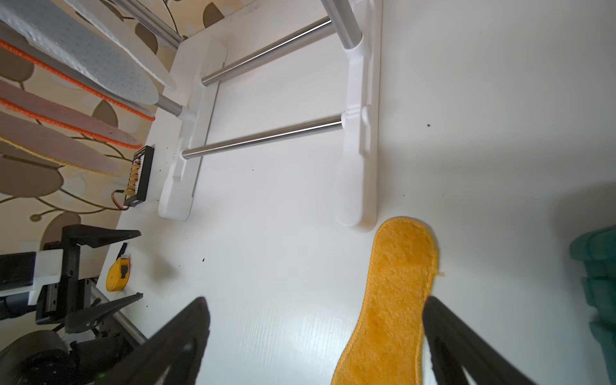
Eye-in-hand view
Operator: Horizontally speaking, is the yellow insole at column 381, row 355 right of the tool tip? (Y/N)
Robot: Y
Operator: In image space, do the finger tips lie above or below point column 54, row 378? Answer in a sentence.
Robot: In the image, the finger tips are above point column 54, row 378.
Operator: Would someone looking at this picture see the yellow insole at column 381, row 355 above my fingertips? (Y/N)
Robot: N.
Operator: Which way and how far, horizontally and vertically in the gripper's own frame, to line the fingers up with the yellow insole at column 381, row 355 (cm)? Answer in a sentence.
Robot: Move the gripper 6.2 centimetres right and 12.9 centimetres down.
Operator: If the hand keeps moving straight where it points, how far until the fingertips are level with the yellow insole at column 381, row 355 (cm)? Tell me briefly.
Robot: Looks like 5.2 centimetres.
